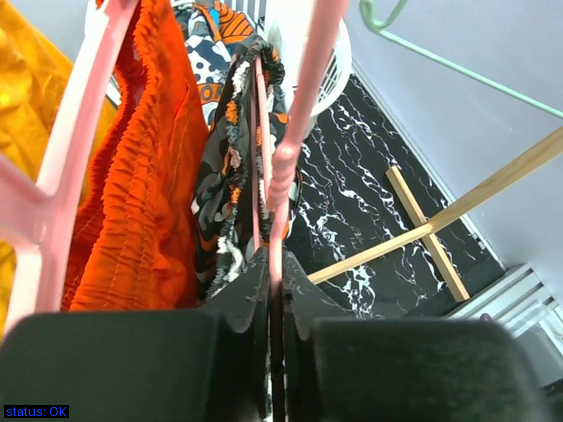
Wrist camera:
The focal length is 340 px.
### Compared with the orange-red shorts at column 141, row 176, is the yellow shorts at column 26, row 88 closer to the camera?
No.

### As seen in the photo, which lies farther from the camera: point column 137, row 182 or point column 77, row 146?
Point column 137, row 182.

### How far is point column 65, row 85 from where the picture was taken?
26.7 centimeters.

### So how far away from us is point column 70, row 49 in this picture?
62.2 centimeters.

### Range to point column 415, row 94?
70.3 centimeters.

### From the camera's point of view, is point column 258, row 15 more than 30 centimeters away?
Yes.

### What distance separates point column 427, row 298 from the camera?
59.7 centimeters.

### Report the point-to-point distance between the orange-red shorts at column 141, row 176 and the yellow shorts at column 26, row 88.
12.5 centimeters.

